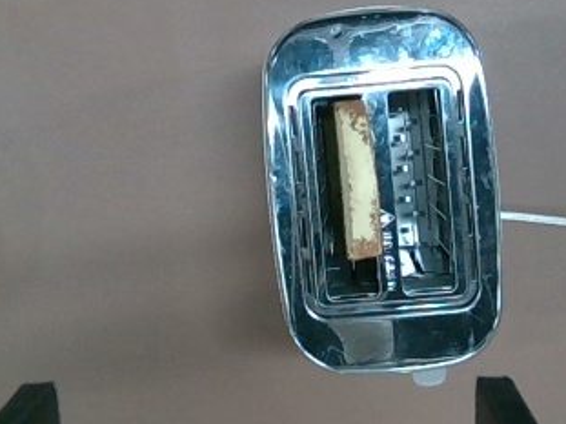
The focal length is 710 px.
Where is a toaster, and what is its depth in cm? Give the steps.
Position in the image: (384, 188)
Edges: (365, 9), (400, 370)
Size in pixels = √((400 − 365)² + (370 − 9)²) = 363 px
Real size ≈ 24.8 cm
Depth = focal length × real size ÷ size in pixels = 710 × 24.8 ÷ 363 = 48.5 cm
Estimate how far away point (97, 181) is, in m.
0.671
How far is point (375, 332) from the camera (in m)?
0.481
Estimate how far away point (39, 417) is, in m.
0.137
